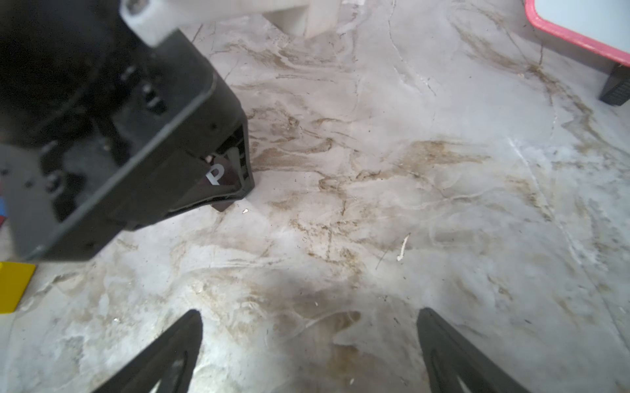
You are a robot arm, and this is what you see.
What's the depth of the spot at (522, 220) in this frame?
Answer: Around 14.5 centimetres.
Given the spot at (513, 86) and the spot at (184, 229), return the one closer to the camera.
Answer: Should be the spot at (184, 229).
Guess how far the spot at (286, 356) is from the lens.
Answer: Depth: 12.6 centimetres.
Check: the spot at (217, 225) nearer than 30 centimetres to camera?
Answer: yes
What's the distance from my viewpoint to the spot at (194, 165)?
Answer: Depth: 6.9 centimetres.
What is the Euclidean distance between the spot at (522, 220) and the spot at (217, 225)?
Answer: It's about 20.6 centimetres.
Determine whether the spot at (521, 328) is located at a distance greater than 5 centimetres from the camera.
Answer: yes
